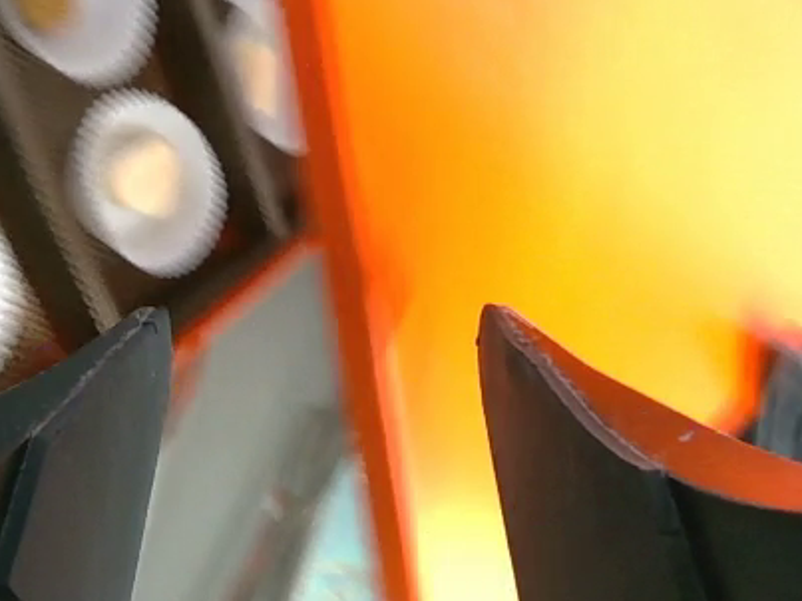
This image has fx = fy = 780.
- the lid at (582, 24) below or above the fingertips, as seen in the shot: Above
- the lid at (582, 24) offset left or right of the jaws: Right by 64 mm
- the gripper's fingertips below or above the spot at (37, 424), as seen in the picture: Above
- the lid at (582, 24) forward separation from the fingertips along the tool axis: 81 mm
